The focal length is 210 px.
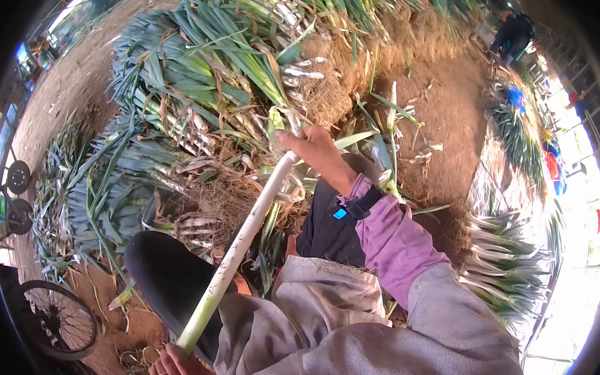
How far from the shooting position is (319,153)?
0.314 metres

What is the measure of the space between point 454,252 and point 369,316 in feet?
1.978

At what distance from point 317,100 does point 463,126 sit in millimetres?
1106

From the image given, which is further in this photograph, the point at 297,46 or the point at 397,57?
the point at 397,57

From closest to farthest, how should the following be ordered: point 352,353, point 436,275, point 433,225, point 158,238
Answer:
1. point 352,353
2. point 436,275
3. point 158,238
4. point 433,225

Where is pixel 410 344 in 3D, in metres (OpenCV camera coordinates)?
(0.138, 0.195, 0.177)

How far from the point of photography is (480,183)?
0.915 metres

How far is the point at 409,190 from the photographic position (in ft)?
2.737

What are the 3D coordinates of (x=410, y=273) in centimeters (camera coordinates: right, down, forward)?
(16.9, 13.0, 26.3)

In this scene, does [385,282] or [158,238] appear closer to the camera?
[385,282]

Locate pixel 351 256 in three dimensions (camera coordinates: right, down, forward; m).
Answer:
(0.102, 0.135, 0.382)

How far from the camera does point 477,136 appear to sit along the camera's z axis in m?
1.050

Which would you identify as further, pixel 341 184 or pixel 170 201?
pixel 170 201

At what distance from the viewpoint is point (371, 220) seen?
12.29 inches

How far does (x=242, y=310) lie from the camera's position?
0.352 metres

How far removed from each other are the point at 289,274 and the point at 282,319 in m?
0.134

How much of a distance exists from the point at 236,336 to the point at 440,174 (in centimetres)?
107.1

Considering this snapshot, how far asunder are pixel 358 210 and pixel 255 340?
0.904ft

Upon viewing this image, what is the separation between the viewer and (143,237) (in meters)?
0.327

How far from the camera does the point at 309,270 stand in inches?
15.90

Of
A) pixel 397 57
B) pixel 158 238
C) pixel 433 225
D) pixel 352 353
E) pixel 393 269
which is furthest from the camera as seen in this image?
pixel 397 57

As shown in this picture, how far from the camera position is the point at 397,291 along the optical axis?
302 millimetres

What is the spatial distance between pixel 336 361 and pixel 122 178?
2.793 ft
